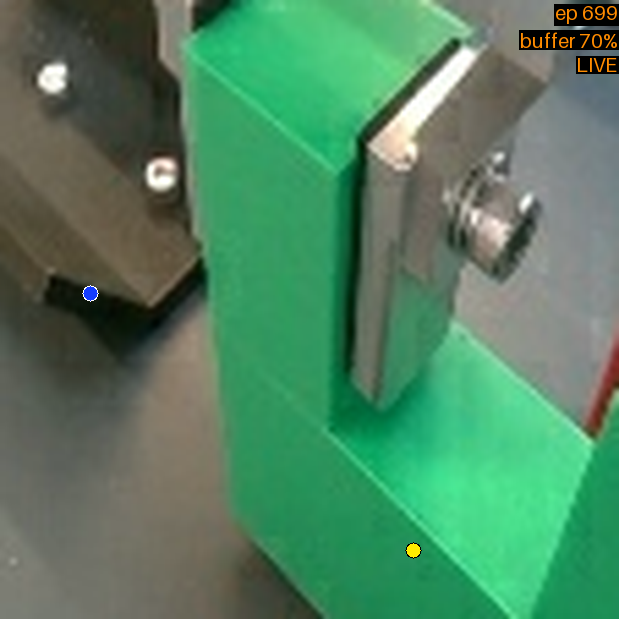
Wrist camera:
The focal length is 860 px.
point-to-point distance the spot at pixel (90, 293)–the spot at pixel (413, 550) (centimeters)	10.2
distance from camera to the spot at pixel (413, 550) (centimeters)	14.9
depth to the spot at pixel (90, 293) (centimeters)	21.2
